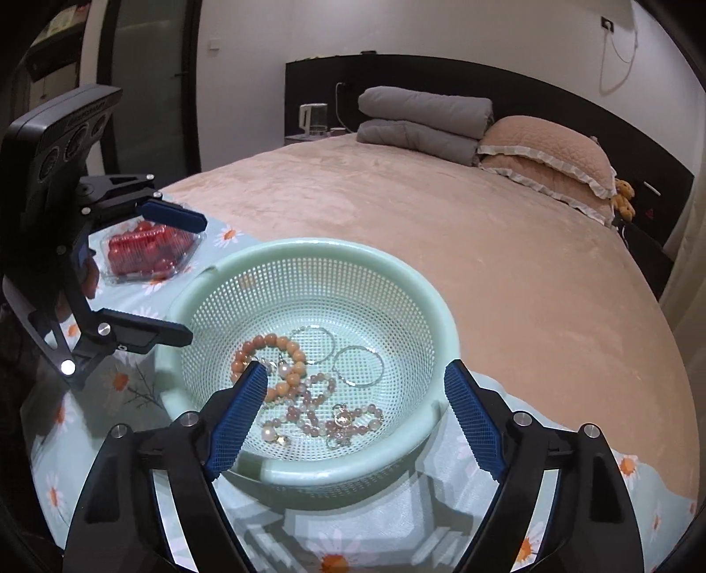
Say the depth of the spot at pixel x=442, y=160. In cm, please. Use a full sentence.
The spot at pixel x=442, y=160 is at a depth of 103.7 cm.
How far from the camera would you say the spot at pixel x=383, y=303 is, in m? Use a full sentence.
Seen from the camera, the spot at pixel x=383, y=303 lies at a depth of 0.251 m.
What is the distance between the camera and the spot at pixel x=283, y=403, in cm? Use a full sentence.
The estimated depth of the spot at pixel x=283, y=403 from the camera is 20.2 cm.
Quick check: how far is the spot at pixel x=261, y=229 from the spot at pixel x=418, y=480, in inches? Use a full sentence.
A straight line from the spot at pixel x=261, y=229 to the spot at pixel x=418, y=480 would be 15.5 in long.
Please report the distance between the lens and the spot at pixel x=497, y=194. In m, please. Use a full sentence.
The distance from the camera to the spot at pixel x=497, y=194 is 0.719 m.
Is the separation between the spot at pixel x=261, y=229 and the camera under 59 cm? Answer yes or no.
yes
